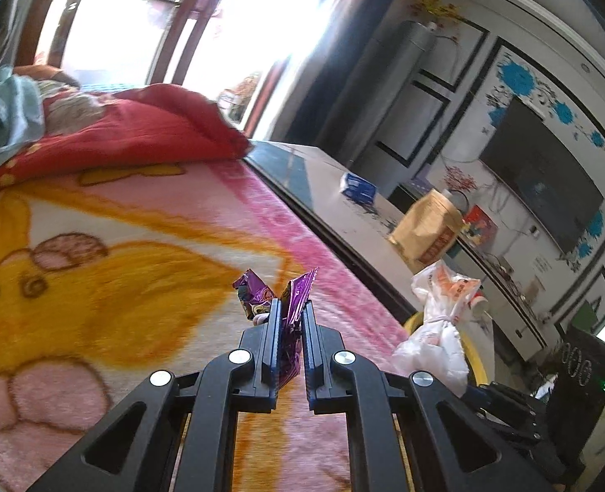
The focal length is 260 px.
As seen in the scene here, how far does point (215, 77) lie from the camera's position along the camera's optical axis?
6.648 ft

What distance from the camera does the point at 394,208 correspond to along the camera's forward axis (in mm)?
1245

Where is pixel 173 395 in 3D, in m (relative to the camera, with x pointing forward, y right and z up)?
(0.060, -0.038, -0.045)

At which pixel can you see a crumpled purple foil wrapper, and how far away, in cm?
(294, 296), 12.5 cm

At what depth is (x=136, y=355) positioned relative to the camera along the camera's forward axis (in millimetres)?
143

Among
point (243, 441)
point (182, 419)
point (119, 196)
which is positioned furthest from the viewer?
point (119, 196)

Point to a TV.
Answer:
(541, 180)

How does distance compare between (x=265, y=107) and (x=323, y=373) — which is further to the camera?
(x=265, y=107)

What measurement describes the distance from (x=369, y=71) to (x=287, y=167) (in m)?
1.54

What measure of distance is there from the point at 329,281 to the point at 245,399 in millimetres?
257

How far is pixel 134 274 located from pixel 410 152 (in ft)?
8.09

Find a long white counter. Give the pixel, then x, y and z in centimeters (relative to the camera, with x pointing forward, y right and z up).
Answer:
[359,221], at (89.4, 20.5, 8.9)

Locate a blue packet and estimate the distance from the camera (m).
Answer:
(358, 185), 1.030 m

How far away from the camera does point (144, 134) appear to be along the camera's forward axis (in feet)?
0.95

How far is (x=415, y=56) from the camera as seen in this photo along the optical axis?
1.55m

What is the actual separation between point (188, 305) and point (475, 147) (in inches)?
96.19

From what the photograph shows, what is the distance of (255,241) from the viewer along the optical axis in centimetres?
30.5

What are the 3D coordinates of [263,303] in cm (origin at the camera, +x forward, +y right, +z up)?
(14.3, -2.2, -3.3)

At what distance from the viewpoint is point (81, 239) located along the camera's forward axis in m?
0.17

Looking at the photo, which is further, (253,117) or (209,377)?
(253,117)

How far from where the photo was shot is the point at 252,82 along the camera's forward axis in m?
2.31
